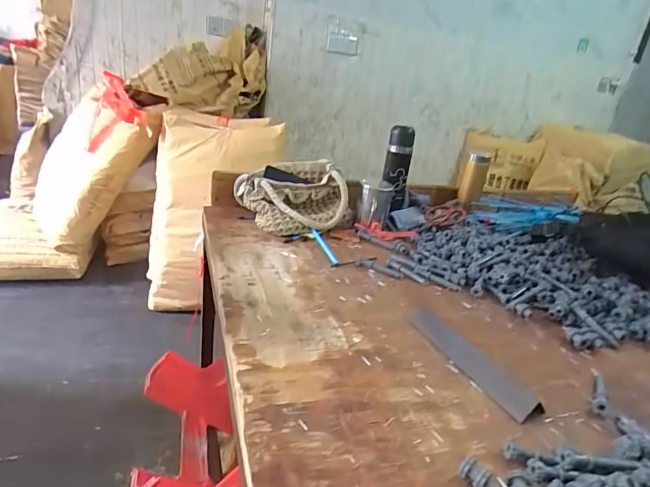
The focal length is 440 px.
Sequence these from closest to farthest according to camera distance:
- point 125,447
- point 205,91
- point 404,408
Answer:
point 404,408, point 125,447, point 205,91

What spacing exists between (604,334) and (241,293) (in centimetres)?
63.1

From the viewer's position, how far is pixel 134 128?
2392 millimetres

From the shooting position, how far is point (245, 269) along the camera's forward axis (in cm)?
82.6

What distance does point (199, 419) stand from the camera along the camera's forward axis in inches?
48.49

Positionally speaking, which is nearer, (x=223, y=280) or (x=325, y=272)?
(x=223, y=280)

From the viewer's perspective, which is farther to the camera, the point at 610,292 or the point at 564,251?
the point at 564,251

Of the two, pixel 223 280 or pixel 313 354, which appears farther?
pixel 223 280

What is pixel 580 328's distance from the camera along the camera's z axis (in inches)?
30.23

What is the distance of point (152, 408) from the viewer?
59.68 inches

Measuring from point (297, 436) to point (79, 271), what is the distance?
2.209 m

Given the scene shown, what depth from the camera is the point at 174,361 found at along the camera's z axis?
4.067ft

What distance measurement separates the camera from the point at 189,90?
2.448 metres

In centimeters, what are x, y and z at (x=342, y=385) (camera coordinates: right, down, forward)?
(2.2, 18.0, 55.9)

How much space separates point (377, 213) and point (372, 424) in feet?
2.037

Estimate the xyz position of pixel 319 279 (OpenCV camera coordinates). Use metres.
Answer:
(-0.010, 0.067, 0.828)

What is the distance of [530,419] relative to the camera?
54.8 centimetres

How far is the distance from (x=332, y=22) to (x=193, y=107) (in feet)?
3.072

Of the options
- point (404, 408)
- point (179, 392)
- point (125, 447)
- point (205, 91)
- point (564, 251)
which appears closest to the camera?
point (404, 408)

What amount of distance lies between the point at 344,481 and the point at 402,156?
2.912 ft

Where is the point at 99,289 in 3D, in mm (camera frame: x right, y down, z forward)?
(-1183, 240, 2309)

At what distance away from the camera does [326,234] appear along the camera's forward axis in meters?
1.020

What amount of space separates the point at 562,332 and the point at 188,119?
6.971 ft
